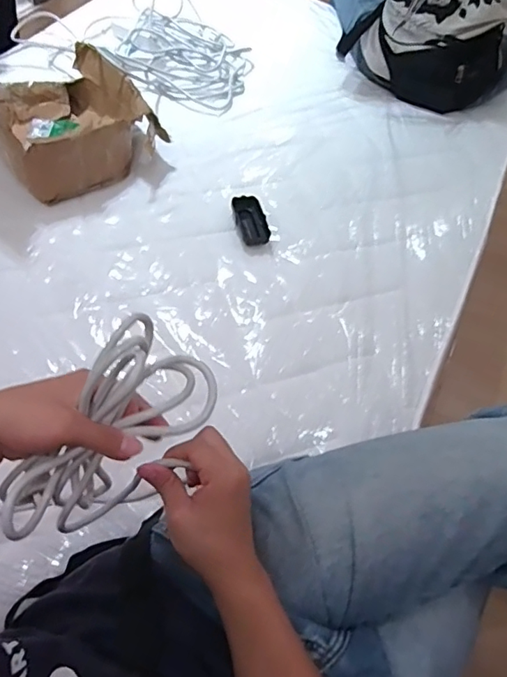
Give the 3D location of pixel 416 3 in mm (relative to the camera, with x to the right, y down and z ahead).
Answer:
(362, -746, 1131)

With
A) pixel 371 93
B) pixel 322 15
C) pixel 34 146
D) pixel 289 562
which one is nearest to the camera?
pixel 289 562

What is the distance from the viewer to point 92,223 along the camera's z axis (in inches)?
34.85

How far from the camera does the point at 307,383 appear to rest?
748 mm

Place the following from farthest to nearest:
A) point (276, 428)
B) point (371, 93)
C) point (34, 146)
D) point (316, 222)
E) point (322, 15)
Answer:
point (322, 15) → point (371, 93) → point (316, 222) → point (34, 146) → point (276, 428)

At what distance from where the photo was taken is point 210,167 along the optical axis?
1.006 metres

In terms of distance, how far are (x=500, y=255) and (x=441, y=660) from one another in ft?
5.267

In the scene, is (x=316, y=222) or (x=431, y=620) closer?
(x=431, y=620)

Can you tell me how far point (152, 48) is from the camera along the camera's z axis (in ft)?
3.800

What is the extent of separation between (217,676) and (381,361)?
0.505 m

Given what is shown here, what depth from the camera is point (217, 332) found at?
780 millimetres

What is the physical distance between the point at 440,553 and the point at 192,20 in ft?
4.368

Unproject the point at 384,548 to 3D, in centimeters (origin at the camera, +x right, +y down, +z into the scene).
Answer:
(11.7, 18.8, 45.5)

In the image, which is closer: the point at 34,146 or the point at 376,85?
the point at 34,146

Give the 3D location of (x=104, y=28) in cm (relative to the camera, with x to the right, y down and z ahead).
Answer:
(-37.8, -78.5, 124.9)

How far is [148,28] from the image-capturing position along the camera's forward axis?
3.877 ft

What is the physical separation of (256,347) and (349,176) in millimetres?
461

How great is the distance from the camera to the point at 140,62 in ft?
3.746

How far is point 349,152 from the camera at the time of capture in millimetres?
1070

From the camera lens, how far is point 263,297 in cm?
82.7

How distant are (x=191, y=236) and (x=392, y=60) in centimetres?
76.0

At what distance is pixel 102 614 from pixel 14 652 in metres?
0.141

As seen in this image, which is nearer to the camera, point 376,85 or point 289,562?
point 289,562
